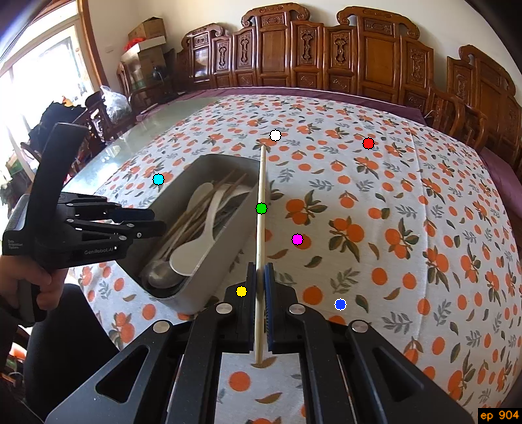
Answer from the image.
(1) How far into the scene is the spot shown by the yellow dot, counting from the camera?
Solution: approximately 4 inches
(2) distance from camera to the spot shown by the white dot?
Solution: approximately 17 inches
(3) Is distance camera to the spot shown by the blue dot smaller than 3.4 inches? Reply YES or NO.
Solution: NO
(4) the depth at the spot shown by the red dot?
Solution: approximately 14 inches
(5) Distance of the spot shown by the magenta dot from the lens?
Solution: approximately 9 inches
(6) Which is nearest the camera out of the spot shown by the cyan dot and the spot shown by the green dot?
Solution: the spot shown by the green dot
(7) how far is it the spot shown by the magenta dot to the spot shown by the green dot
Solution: approximately 4 inches
